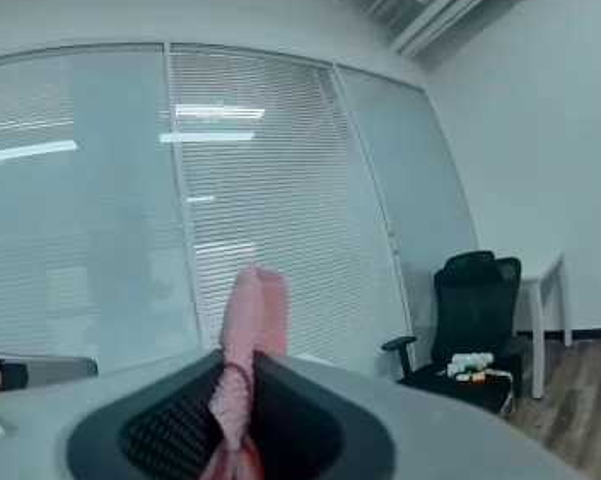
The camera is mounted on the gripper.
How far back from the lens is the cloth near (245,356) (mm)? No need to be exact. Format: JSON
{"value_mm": 100}
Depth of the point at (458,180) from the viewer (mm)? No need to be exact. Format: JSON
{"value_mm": 2192}
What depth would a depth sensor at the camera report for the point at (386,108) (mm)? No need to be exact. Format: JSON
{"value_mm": 1872}
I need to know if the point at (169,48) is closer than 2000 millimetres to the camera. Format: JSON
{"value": true}
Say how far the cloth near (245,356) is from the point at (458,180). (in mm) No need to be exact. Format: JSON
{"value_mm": 2603}
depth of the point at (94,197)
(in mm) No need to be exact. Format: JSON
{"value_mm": 785}
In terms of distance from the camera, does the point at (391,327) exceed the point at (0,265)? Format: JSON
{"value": true}
